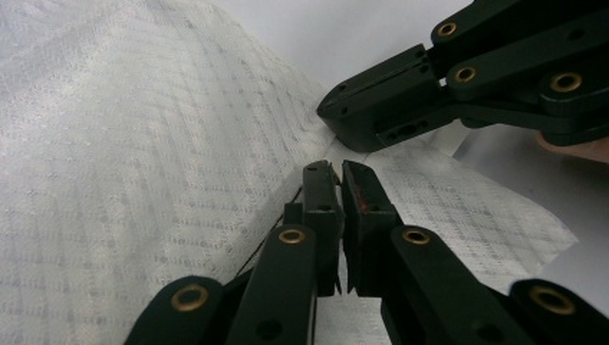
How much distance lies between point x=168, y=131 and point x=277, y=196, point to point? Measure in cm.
about 5.0 cm
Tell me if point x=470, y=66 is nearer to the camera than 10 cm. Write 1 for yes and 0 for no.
1
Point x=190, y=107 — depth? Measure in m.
about 0.128 m
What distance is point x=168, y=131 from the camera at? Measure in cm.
about 12.1 cm
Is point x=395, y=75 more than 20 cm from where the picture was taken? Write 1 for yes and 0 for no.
0
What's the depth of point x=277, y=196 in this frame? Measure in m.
about 0.113 m
